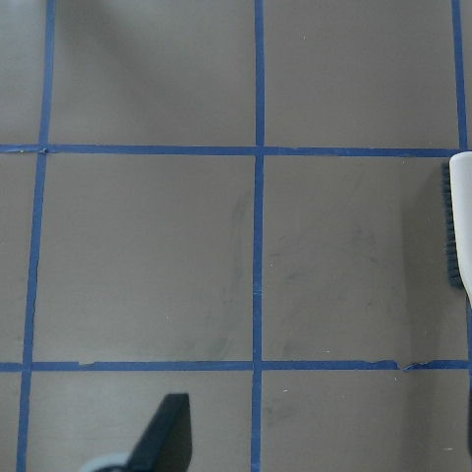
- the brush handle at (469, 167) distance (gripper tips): 37.9 cm.
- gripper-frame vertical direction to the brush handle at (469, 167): Up.
